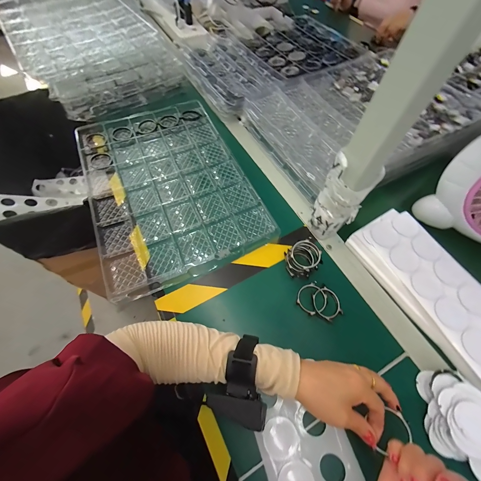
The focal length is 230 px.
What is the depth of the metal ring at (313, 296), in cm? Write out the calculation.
Opposite edges: (311, 282), (311, 315)
Actual size ≈ 5.3 cm
Size in the image = 315 - 282 = 33 px
Depth = focal length · actual size / size in the image = 230 · 5.3 / 33 = 36.9 cm
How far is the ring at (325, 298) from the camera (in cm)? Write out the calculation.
Opposite edges: (317, 288), (336, 316)
Actual size ≈ 5.4 cm
Size in the image = √((336 - 317)² + (316 - 288)²) = 34 px
Depth = focal length · actual size / size in the image = 230 · 5.4 / 34 = 36.5 cm
